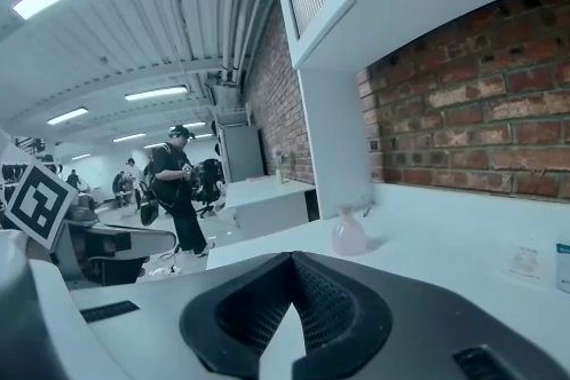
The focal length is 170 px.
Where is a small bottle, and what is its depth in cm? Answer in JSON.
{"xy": [349, 237], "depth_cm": 35.4}
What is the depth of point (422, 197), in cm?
43.8
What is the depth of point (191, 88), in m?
2.99
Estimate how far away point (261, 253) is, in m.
0.41
